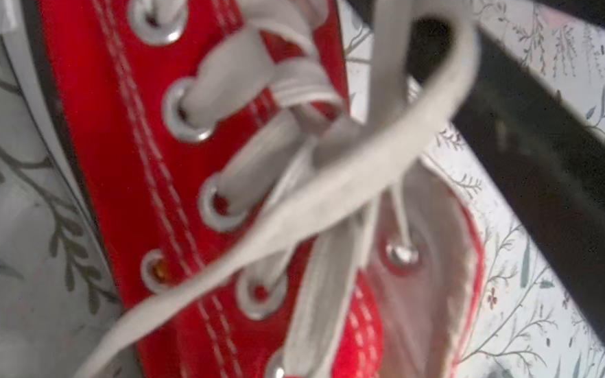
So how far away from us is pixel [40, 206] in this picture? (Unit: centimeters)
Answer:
10.4
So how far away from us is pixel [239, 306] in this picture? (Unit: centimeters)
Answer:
7.6
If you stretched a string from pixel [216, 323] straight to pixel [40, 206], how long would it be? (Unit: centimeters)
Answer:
5.9
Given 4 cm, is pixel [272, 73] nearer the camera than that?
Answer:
Nope.
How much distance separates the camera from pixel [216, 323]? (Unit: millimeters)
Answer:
76
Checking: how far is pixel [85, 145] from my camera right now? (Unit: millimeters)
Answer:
88
